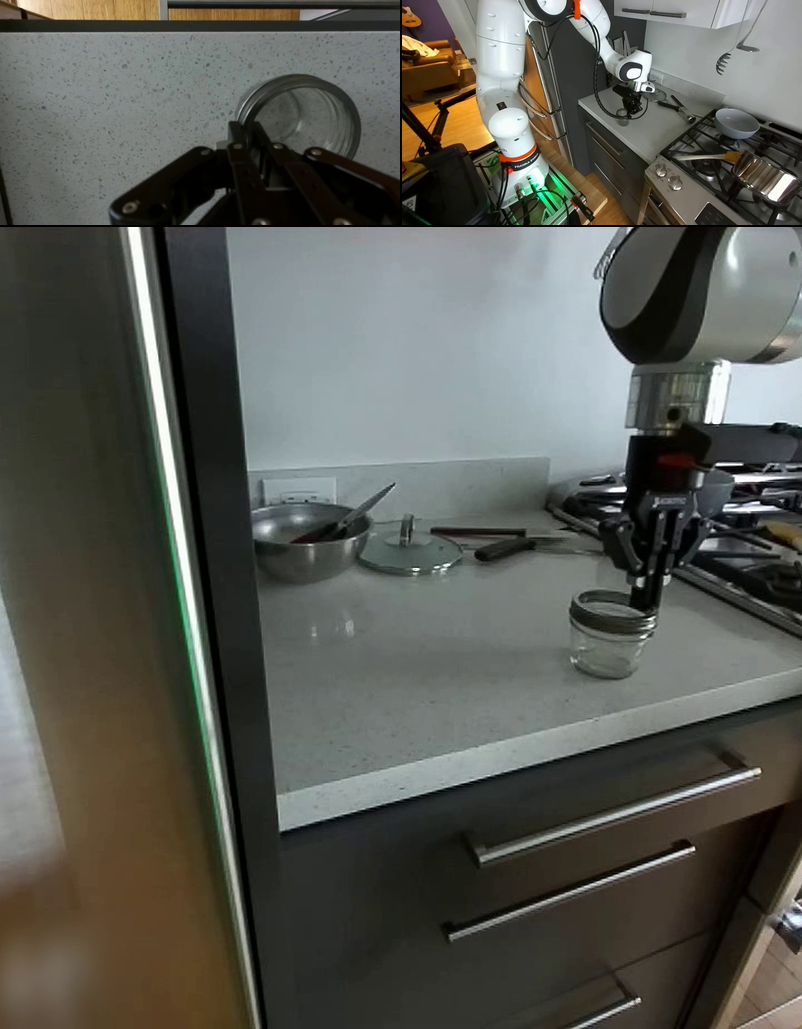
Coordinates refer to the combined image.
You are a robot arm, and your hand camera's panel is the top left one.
1. What's the camera's distance to the surface at x=202, y=41?
Options: 21.5 cm | 46.7 cm | 9.9 cm
21.5 cm
2. what depth is the surface at x=29, y=65 at
Options: 21.3 cm | 46.0 cm | 31.3 cm
21.3 cm
3. Give me the depth of the lid located at x=300, y=81.
Options: 24.5 cm | 11.5 cm | 16.8 cm | 7.9 cm
16.8 cm
4. Depth to the surface at x=382, y=161, please.
Options: 14.8 cm | 25.2 cm
25.2 cm
5. How far is the surface at x=157, y=38 from where the picture was taken?
Options: 14.4 cm | 21.3 cm
21.3 cm
6. Distance from the surface at x=159, y=179 to the lid located at x=300, y=81?
Options: 7.7 cm | 12.5 cm
12.5 cm
7. Depth reading at the surface at x=31, y=129?
Options: 22.5 cm | 15.2 cm
22.5 cm
